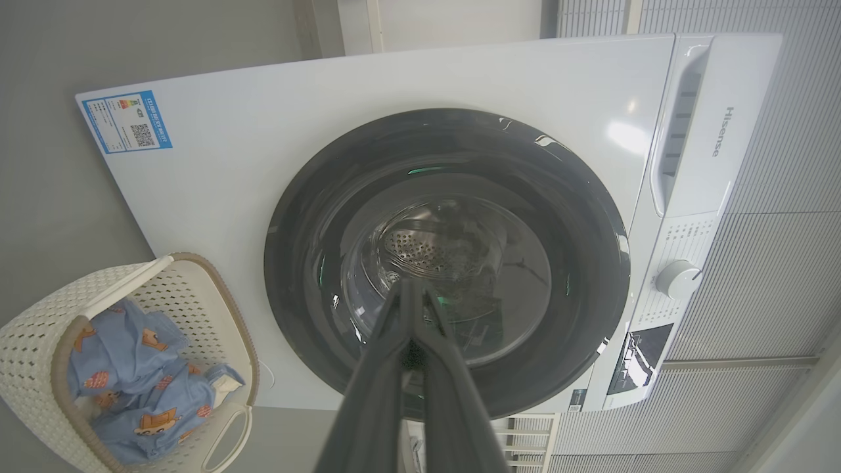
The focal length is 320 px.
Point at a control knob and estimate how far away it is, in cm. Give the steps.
Pixel: (677, 279)
Edge pixels: (666, 294), (690, 263)
Size in pixels = sqrt((690 - 666)**2 + (294 - 263)**2) = 39 px
True size ~ 5.1 cm
Distance from the camera = focal length * true size / size in pixels = 320 * 5.1 / 39 = 41.8 cm
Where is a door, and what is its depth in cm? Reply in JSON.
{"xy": [578, 237], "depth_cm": 38.4}
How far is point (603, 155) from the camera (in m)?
0.361
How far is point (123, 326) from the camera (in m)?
0.364
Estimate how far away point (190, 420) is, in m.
0.447
